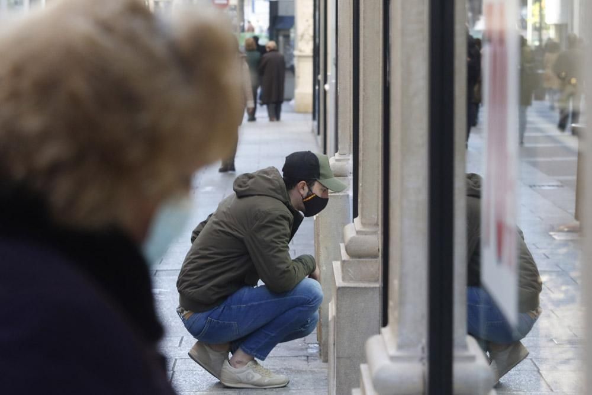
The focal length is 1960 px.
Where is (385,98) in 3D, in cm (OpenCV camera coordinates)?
(32, -35, 697)

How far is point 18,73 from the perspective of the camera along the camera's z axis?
2170mm

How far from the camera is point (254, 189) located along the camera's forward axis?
386 inches

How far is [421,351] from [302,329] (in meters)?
5.55

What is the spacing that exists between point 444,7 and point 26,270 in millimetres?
2482

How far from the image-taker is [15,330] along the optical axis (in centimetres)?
202

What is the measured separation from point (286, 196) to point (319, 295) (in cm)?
75

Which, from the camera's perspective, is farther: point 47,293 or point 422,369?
point 422,369

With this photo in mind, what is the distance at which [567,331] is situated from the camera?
5391mm

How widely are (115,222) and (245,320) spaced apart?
7801 mm

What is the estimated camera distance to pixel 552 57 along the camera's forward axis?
13.6 feet

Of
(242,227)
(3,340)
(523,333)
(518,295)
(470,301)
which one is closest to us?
(3,340)

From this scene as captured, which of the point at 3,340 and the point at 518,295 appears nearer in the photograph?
the point at 3,340

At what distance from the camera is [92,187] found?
7.24 ft

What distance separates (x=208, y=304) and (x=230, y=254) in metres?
0.31

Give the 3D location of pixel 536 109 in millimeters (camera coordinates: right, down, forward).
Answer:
(519, -189, 4223)

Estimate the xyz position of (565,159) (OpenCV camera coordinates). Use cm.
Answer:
(62, -9, 453)

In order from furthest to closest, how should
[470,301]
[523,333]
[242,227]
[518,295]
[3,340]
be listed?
1. [242,227]
2. [523,333]
3. [470,301]
4. [518,295]
5. [3,340]

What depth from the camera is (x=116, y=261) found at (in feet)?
7.69

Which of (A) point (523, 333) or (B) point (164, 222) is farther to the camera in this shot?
(A) point (523, 333)

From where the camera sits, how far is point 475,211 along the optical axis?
4633 millimetres

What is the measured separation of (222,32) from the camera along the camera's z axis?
2.42m

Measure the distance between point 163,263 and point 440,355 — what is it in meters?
11.7
